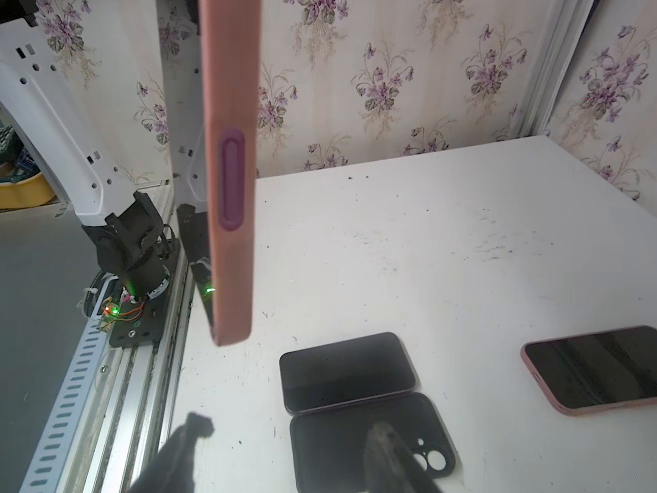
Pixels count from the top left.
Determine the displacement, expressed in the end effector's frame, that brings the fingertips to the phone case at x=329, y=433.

5.5 centimeters to the right, then 22.8 centimeters down, then 16.7 centimeters forward

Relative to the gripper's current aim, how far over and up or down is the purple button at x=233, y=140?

0.8 centimeters to the left, then 7.5 centimeters up

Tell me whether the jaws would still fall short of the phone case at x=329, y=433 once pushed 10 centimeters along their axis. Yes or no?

Yes

